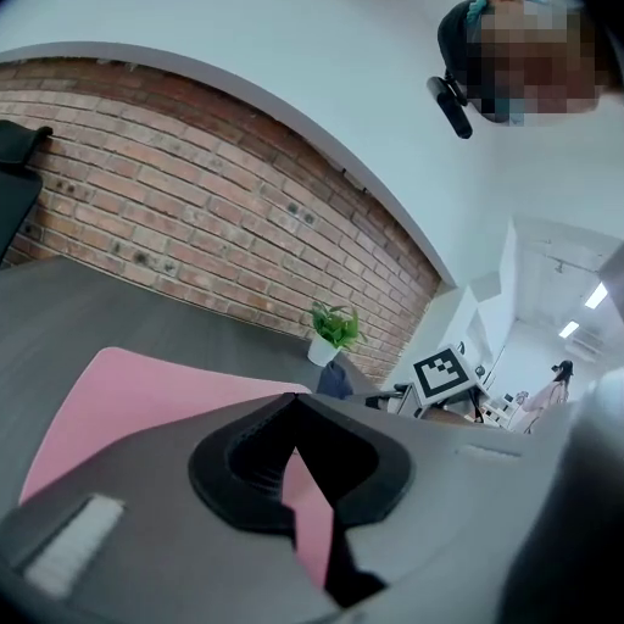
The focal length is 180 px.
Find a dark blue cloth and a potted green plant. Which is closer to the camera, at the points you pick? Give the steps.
Dark blue cloth: pixel (333, 382), depth ≈ 29.9 cm
Potted green plant: pixel (335, 328), depth ≈ 60.5 cm
Comparison: 29.9 < 60.5
Closer: dark blue cloth
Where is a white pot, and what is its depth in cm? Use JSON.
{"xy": [322, 351], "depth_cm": 59.1}
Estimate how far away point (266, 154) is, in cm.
49.4
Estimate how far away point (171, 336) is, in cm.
36.7
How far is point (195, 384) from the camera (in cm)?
28.2
